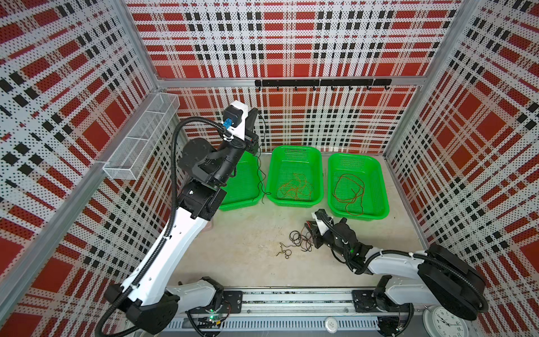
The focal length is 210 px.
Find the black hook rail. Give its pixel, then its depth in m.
(278, 84), 0.897 m
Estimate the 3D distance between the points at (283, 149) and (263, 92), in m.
0.318
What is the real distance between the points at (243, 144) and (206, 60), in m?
0.594
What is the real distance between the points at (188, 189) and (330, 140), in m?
0.959
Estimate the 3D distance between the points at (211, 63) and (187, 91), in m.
0.189
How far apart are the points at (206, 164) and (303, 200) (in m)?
0.705
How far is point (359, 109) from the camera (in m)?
1.056
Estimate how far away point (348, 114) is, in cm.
108.1
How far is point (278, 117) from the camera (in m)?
1.099
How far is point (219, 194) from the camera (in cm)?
44.3
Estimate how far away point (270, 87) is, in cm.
95.6
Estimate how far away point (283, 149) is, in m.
1.145
